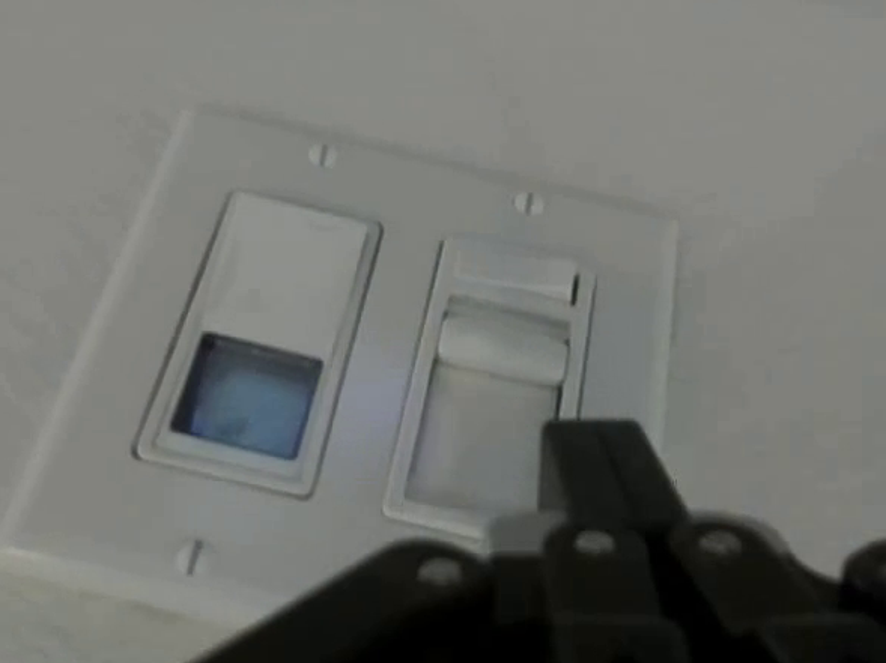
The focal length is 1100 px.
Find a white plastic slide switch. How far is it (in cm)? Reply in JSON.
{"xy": [256, 360], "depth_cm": 21.4}
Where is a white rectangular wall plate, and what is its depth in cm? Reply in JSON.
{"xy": [376, 302], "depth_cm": 22.4}
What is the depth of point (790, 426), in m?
0.228
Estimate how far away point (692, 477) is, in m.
0.218
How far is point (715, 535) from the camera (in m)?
0.128
